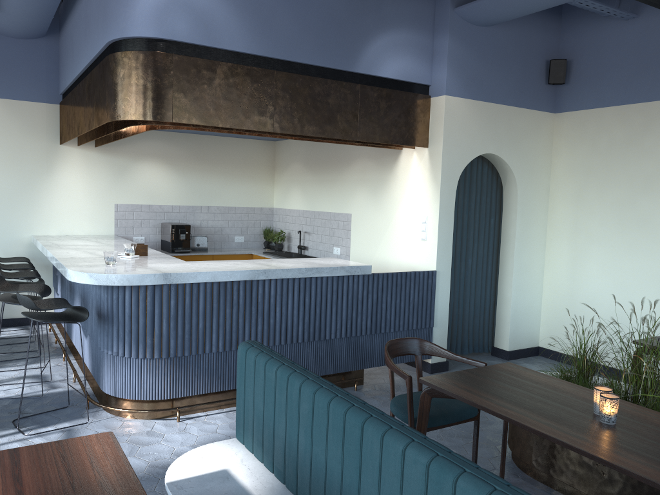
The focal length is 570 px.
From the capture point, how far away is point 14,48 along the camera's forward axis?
6.61m

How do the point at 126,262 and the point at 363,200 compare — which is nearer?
the point at 126,262

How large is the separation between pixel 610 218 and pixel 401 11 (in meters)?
2.87

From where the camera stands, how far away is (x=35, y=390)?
4732 millimetres

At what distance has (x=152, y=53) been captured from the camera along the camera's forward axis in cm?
418

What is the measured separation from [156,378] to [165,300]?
587mm

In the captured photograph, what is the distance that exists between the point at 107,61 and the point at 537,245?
15.2 ft

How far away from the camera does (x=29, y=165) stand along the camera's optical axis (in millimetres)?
6804

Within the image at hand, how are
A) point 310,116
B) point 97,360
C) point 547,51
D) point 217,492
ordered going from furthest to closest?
1. point 547,51
2. point 310,116
3. point 97,360
4. point 217,492

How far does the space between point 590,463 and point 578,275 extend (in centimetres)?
319

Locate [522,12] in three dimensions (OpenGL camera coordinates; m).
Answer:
(1.71, 2.09, -5.07)

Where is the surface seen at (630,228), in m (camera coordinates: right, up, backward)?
(2.90, 0.18, -5.51)

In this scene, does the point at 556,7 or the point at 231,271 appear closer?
the point at 231,271

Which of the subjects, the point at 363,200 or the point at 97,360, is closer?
the point at 97,360

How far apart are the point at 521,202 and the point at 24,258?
18.4 feet

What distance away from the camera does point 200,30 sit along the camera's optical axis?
432cm

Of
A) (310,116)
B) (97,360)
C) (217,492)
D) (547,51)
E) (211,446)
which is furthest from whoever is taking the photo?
(547,51)

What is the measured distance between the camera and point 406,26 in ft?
17.4

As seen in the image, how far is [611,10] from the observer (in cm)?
525

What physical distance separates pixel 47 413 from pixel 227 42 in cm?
312

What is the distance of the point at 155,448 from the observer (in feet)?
12.3

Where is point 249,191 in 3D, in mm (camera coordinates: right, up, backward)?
(-1165, 810, -8302)

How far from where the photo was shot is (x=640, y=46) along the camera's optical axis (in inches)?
213
